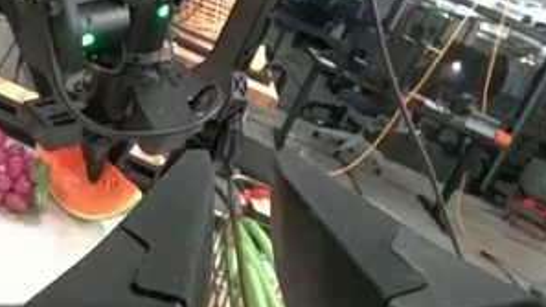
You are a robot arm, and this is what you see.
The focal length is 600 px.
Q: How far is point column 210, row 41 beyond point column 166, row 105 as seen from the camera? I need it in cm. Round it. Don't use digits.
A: One hundred sixty centimetres
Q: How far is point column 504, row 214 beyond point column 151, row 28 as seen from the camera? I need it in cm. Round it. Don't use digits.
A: Four hundred fifty-six centimetres
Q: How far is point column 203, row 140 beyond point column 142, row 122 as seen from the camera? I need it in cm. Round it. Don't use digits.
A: Nineteen centimetres
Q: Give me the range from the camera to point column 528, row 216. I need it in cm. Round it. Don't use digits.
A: Four hundred ninety-five centimetres
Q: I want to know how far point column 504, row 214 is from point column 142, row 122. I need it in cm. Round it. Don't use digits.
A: Four hundred ninety-four centimetres
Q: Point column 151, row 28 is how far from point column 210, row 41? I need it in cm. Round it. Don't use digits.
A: One hundred sixty-seven centimetres
